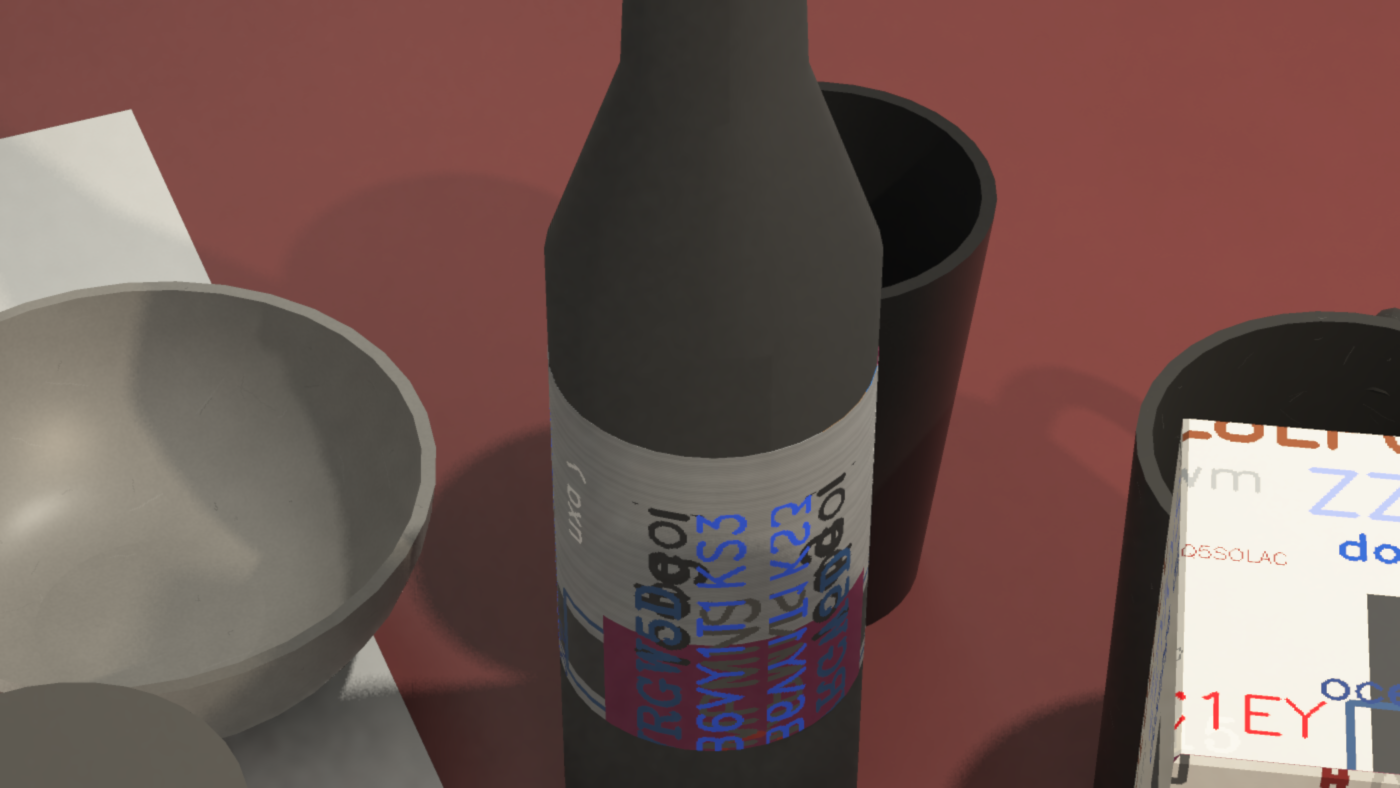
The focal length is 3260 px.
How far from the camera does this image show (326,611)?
690 mm

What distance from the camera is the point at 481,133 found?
83.3 cm

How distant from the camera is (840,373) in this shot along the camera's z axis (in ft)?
1.868

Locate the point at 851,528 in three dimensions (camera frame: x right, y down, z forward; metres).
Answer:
(0.028, 0.025, 0.600)

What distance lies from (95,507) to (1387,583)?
0.378 metres

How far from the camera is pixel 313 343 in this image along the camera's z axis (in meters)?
0.707

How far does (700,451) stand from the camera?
1.865 feet

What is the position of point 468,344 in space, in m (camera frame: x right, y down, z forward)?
(-0.055, -0.012, 0.770)

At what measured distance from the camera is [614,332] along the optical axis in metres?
0.558

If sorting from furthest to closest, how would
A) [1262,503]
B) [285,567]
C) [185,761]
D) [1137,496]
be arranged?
[285,567]
[1137,496]
[1262,503]
[185,761]

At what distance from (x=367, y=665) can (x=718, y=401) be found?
158mm

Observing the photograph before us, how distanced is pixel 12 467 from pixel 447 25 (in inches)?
8.34

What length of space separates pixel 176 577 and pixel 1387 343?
262 mm

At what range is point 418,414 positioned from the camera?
680 millimetres

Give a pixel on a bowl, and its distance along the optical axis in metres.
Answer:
[201,495], 0.719 metres

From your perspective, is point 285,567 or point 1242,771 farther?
point 285,567

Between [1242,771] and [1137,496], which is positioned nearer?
[1242,771]

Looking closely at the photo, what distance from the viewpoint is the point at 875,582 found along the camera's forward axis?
2.263ft
